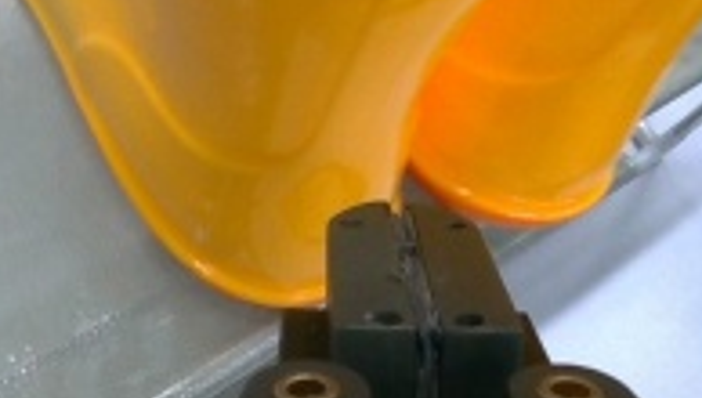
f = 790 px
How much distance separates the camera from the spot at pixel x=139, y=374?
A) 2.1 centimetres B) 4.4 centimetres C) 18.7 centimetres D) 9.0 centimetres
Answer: C
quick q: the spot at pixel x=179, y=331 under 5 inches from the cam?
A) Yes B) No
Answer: B
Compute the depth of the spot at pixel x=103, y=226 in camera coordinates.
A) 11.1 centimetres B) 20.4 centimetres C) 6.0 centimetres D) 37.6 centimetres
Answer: B
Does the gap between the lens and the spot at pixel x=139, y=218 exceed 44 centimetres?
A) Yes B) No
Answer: B
